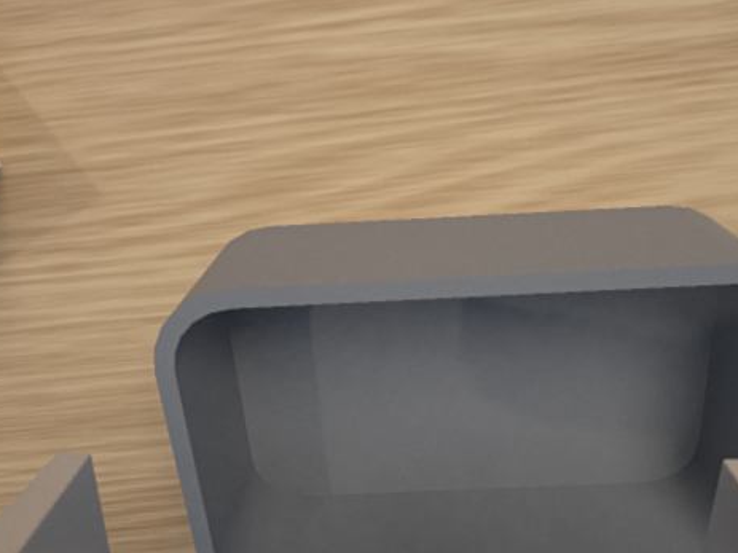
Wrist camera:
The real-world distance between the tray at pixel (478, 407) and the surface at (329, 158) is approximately 9.5 centimetres.
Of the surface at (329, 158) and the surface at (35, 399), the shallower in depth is the surface at (329, 158).
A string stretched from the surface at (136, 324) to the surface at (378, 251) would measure 9.1 centimetres.
